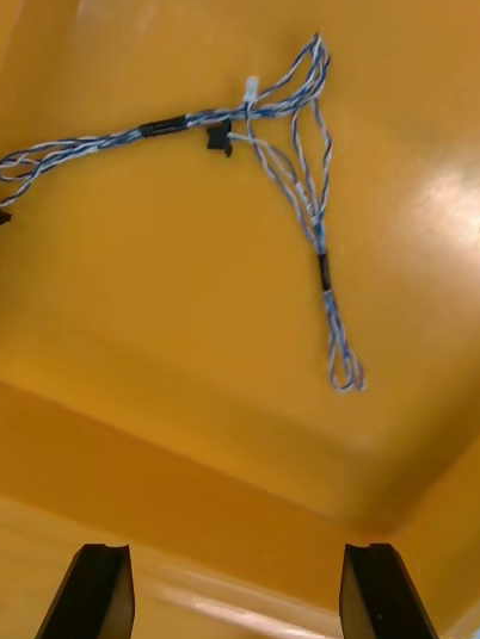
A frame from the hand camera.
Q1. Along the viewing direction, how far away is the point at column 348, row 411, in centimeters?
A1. roughly 26.4 centimeters

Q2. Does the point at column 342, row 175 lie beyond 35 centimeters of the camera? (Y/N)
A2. N

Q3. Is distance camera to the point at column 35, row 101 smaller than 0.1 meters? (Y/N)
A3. N

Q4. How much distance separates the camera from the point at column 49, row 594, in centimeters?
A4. roughly 30.0 centimeters

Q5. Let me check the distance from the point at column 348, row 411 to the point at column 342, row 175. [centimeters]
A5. roughly 12.8 centimeters

